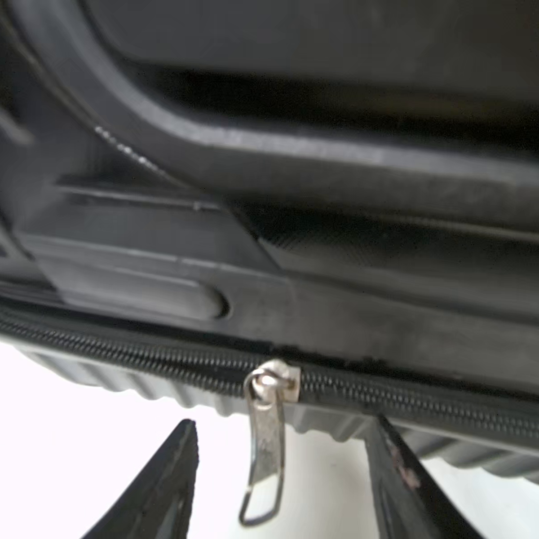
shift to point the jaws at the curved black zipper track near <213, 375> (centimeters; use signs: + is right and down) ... [-2.0, -1.5]
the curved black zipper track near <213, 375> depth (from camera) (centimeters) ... 9.8
